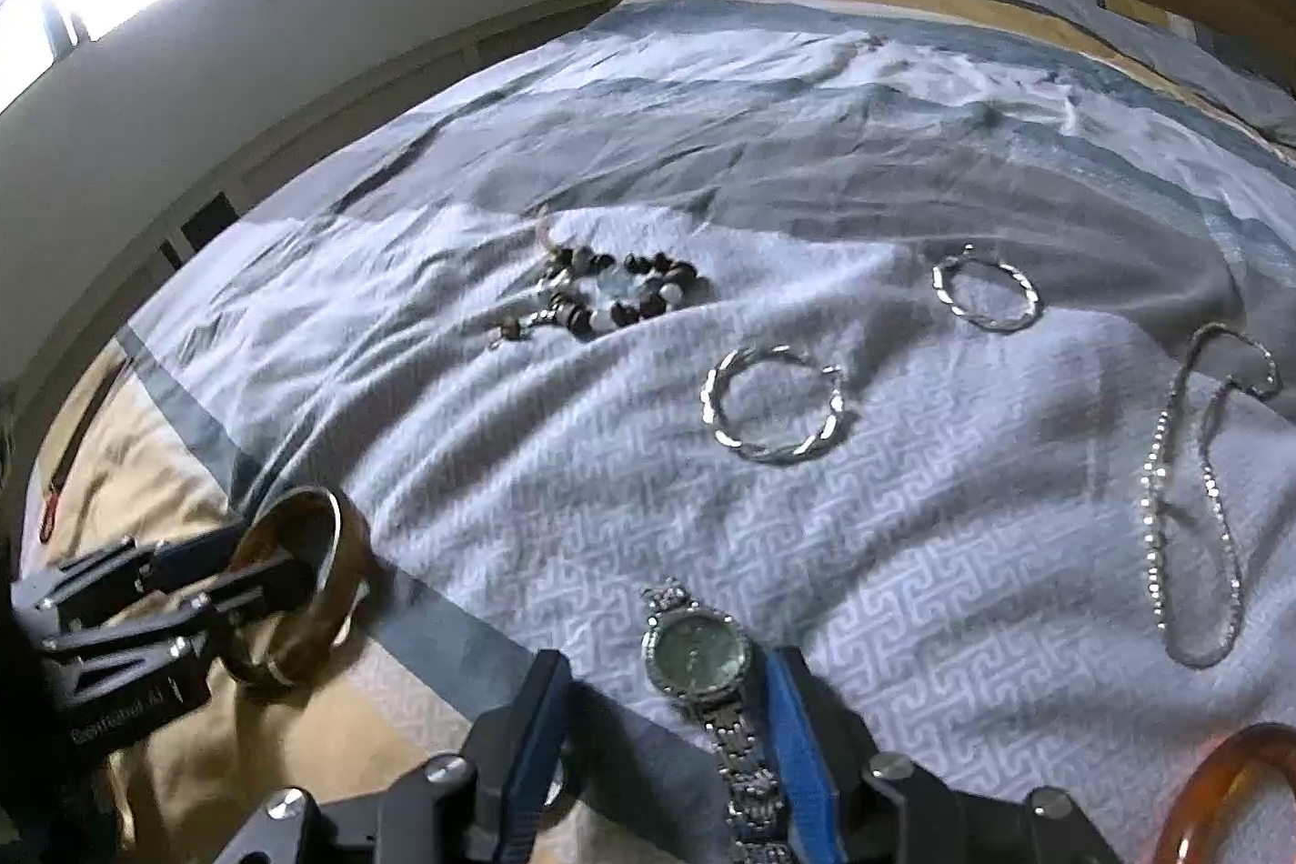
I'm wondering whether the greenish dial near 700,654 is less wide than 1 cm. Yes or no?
no
